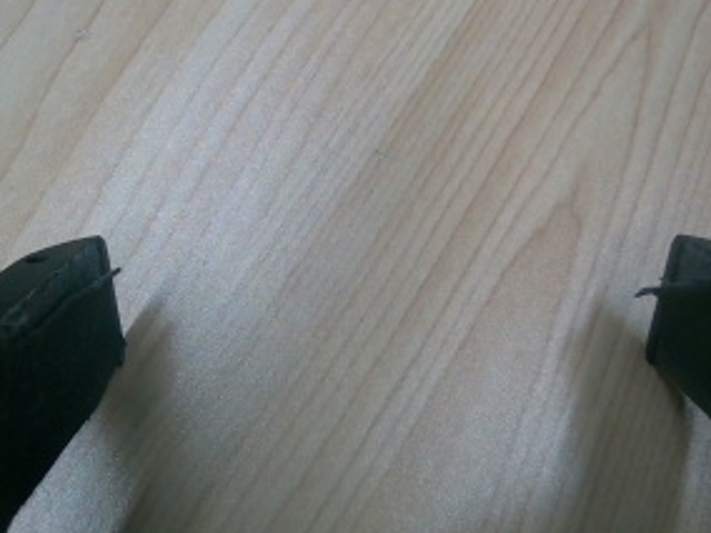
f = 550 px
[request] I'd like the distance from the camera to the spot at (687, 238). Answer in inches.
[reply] About 3.2 in from the camera.
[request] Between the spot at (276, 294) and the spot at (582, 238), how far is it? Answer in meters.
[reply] Best guess: 0.061 m.
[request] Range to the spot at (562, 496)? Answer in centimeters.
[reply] That's 9.0 cm.
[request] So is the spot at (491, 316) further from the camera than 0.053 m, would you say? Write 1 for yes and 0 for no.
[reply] 1
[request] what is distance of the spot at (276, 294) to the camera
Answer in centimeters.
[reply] Depth: 10.2 cm.
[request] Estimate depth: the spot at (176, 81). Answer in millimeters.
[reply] 121 mm from the camera.
